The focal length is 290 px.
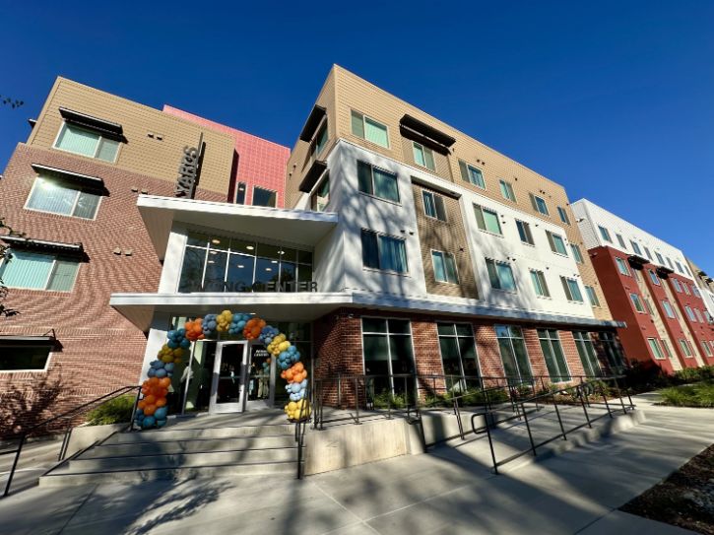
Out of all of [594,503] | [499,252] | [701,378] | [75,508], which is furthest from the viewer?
[701,378]

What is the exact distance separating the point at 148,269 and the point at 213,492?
13.4 meters

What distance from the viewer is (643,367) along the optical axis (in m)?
21.2

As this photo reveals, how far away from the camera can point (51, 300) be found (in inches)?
494

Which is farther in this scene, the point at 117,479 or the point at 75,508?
the point at 117,479

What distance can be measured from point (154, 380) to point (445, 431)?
25.7ft

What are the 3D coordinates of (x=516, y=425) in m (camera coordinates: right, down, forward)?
(4.38, 4.32, 8.04)

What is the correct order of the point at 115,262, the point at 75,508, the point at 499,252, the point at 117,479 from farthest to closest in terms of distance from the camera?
the point at 499,252
the point at 115,262
the point at 117,479
the point at 75,508

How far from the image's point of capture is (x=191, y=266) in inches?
441

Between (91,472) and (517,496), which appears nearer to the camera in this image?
(517,496)

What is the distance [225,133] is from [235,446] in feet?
65.1

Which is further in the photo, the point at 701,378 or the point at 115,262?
the point at 701,378

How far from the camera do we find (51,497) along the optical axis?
5.11 metres

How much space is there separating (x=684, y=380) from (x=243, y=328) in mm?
29785

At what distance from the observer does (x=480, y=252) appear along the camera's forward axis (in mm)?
15953

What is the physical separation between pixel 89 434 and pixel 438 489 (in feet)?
28.9

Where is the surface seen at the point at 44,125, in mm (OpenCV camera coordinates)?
(-15933, -7238, 14961)

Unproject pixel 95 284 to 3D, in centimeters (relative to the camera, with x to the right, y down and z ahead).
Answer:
(-1211, 77, 1355)

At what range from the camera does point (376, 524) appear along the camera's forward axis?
12.1 feet

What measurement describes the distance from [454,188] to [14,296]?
69.1ft

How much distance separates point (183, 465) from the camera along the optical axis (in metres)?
6.08

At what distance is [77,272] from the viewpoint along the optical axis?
43.9 ft

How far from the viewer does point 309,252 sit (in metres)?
14.2
